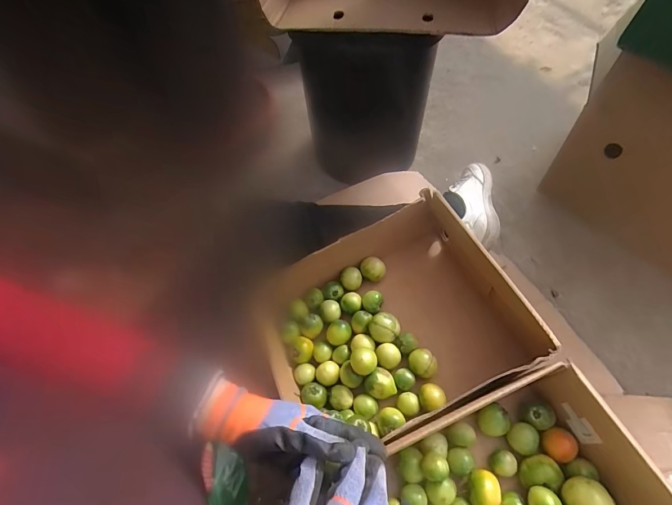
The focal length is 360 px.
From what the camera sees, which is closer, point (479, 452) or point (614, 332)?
point (479, 452)

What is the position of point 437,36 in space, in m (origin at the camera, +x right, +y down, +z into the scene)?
(0.164, -0.349, 0.591)

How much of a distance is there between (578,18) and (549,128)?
614 mm

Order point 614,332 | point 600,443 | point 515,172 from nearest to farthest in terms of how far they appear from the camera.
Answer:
point 600,443 < point 614,332 < point 515,172

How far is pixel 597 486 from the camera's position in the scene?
0.400 metres

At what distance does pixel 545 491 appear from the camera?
41.8cm

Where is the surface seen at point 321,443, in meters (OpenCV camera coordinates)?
(-0.014, 0.174, 0.333)

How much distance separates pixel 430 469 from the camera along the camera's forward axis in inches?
16.92

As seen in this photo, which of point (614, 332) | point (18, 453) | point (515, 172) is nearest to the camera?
point (18, 453)

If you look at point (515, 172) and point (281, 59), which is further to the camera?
point (281, 59)

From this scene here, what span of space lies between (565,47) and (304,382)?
129.0cm

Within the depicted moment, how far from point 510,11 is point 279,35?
79.0cm

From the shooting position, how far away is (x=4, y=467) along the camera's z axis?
0.175m

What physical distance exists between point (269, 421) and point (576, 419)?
374 millimetres

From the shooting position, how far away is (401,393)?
517 millimetres

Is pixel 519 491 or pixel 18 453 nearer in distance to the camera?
pixel 18 453

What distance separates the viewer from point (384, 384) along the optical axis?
511 mm

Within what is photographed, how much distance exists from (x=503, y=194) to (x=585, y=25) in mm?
837

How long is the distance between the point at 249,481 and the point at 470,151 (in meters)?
0.818

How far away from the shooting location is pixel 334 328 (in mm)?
565

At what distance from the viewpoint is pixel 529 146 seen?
3.004ft

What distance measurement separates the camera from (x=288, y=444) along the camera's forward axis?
336 mm

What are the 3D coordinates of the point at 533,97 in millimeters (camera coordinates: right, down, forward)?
(558, -437, 1032)
